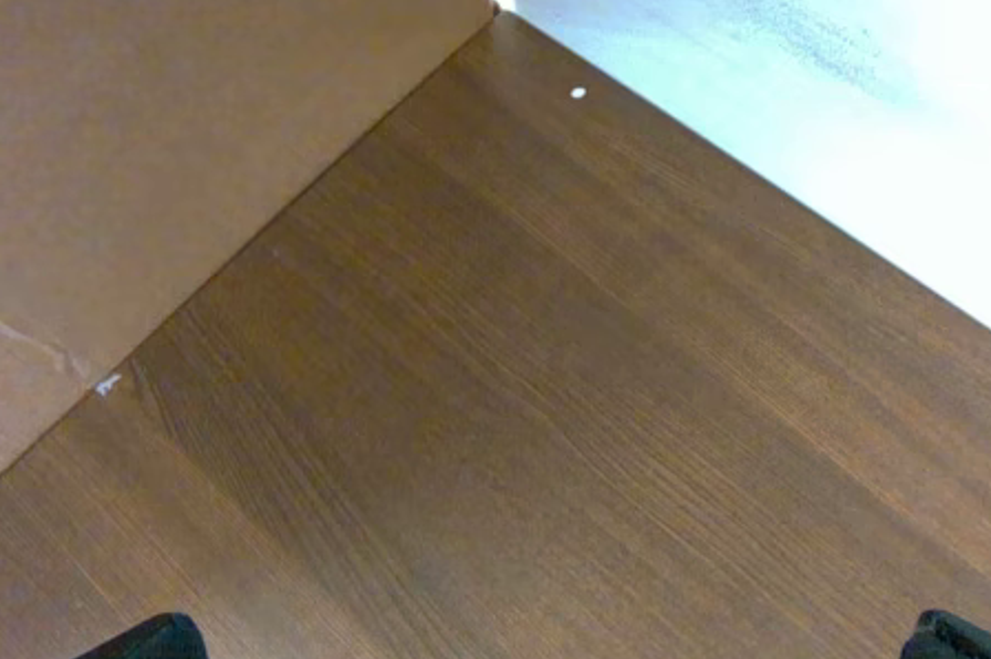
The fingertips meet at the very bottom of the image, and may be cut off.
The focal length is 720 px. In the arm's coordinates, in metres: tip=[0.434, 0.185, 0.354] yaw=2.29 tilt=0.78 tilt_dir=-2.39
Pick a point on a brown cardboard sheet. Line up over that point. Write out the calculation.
Brown cardboard sheet: pixel (94, 129)
Going straight down, the gripper lands at: (578, 639)
Gap right in the picture ~ -0.268 m
Gap up in the picture ~ 0.262 m
Picture right, in the arm's axes = (cos(yaw), sin(yaw)) = (cos(2.29), sin(2.29)) = (-0.659, 0.752)
Picture up, in the arm's axes = (-sin(yaw), cos(yaw)) = (-0.752, -0.659)
Move = gap right * picture right + gap up * picture up = -0.268 * (-0.659, 0.752) + 0.262 * (-0.752, -0.659) = (-0.020, -0.374) m
Target = tip + move = (0.434, 0.185) + (-0.020, -0.374) = (0.414, -0.189) m
Distance to move = sqrt((-0.020)**2 + (-0.374)**2) = 0.375 m
Lined up before the move (within 0.02 m)? 0.375 >= 0.02, so no
